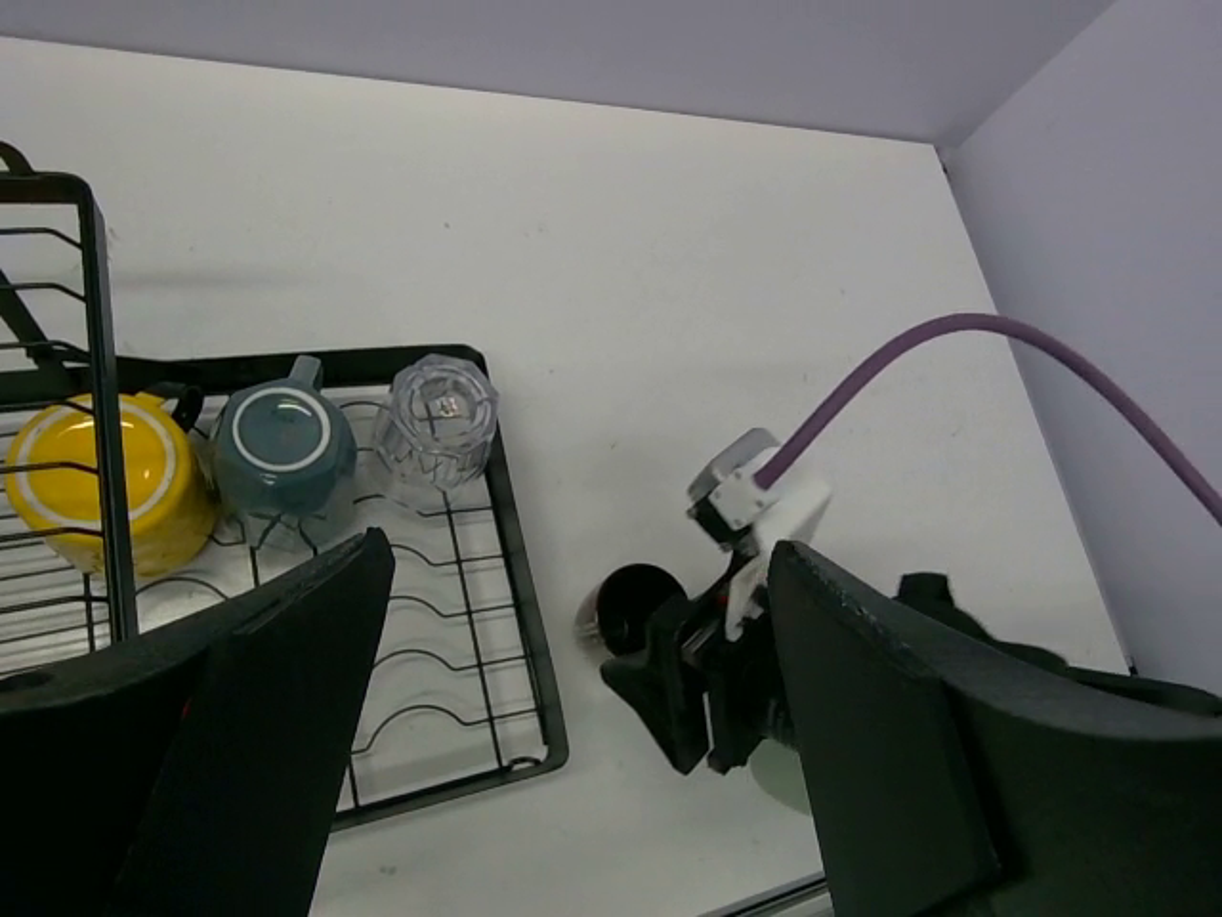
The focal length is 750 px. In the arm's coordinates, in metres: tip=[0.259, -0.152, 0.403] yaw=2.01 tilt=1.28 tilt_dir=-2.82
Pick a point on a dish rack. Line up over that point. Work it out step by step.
Dish rack: at (461, 717)
Going straight down, the gripper lands at: (381, 695)
Gap right in the image ~ 0.053 m
Gap up in the image ~ -0.012 m
Image right, in the arm's axes = (cos(yaw), sin(yaw)) = (cos(2.01), sin(2.01)) = (-0.425, 0.905)
Image up, in the arm's axes = (-sin(yaw), cos(yaw)) = (-0.905, -0.425)
Move = gap right * image right + gap up * image up = 0.053 * (-0.425, 0.905) + (-0.012) * (-0.905, -0.425) = (-0.012, 0.053) m
Goal = tip + move = (0.259, -0.152) + (-0.012, 0.053) = (0.247, -0.099) m
Length of the move = sqrt((-0.012)**2 + 0.053**2) = 0.054 m
Already lined up (within 0.02 m)? 0.054 >= 0.02, so no
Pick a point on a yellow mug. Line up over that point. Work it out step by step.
Yellow mug: at (172, 507)
Going straight down, the gripper lands at: (381, 695)
Gap right in the image ~ -0.125 m
Gap up in the image ~ 0.080 m
Image right, in the arm's axes = (cos(yaw), sin(yaw)) = (cos(2.01), sin(2.01)) = (-0.425, 0.905)
Image up, in the arm's axes = (-sin(yaw), cos(yaw)) = (-0.905, -0.425)
Move = gap right * image right + gap up * image up = -0.125 * (-0.425, 0.905) + 0.080 * (-0.905, -0.425) = (-0.019, -0.147) m
Goal = tip + move = (0.259, -0.152) + (-0.019, -0.147) = (0.240, -0.299) m
Length of the move = sqrt((-0.019)**2 + (-0.147)**2) = 0.148 m
Already lined up (within 0.02 m)? 0.148 >= 0.02, so no
